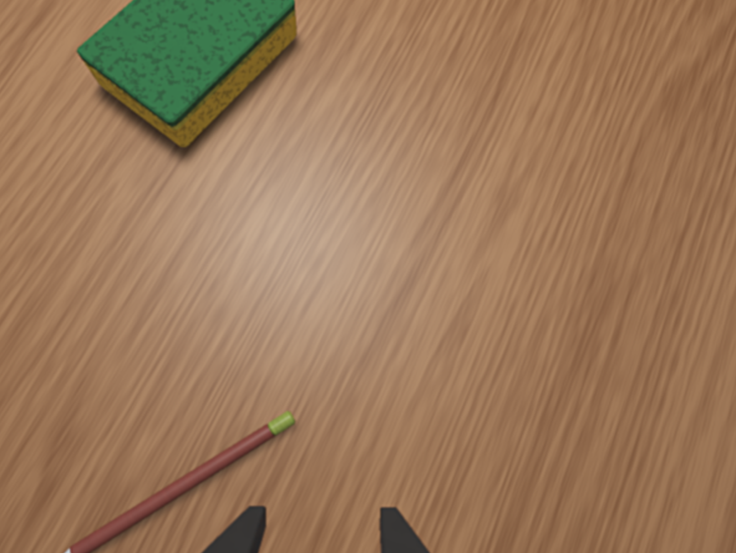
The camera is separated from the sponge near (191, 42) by 26 cm.
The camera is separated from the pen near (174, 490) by 22 cm.
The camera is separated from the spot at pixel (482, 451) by 24 cm.
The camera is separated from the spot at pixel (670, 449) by 25 cm.
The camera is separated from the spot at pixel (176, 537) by 22 cm.
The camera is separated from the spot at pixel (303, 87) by 29 cm.
